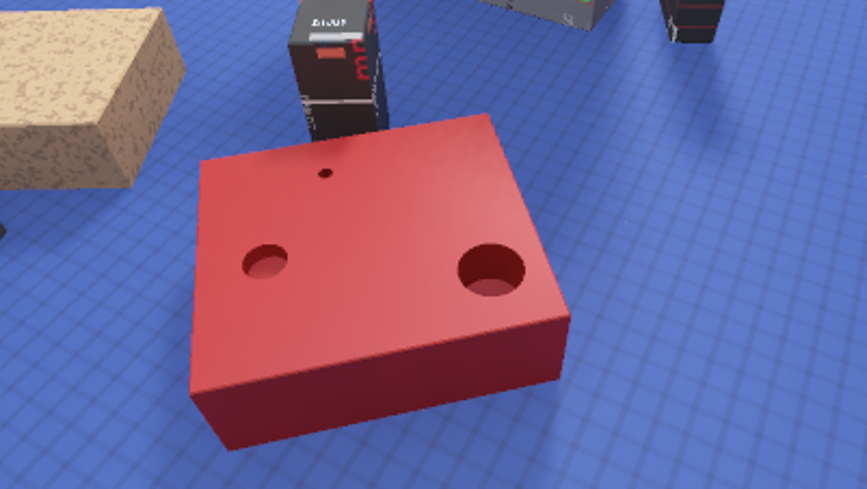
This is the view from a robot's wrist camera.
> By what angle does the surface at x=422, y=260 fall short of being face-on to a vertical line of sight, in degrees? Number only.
0
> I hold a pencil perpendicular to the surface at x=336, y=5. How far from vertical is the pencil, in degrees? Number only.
0
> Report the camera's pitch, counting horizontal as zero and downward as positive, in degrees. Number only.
49
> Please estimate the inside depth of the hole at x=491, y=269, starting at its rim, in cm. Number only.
1.8
